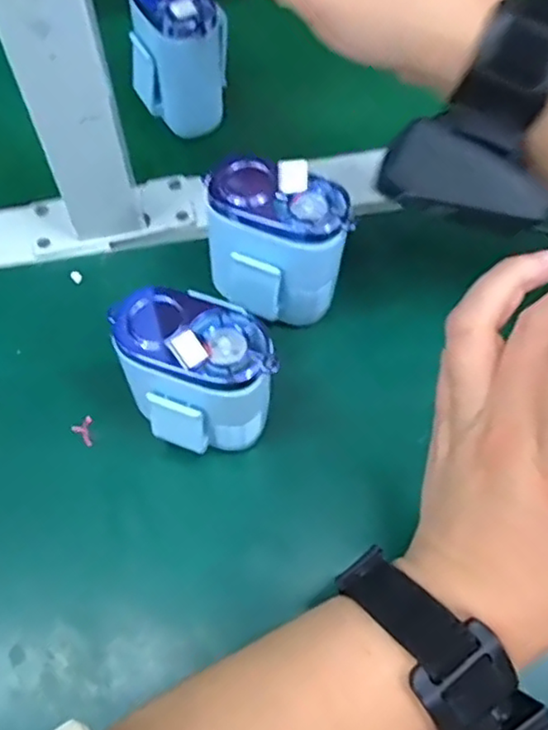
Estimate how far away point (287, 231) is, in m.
0.304
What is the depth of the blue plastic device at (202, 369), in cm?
30.0
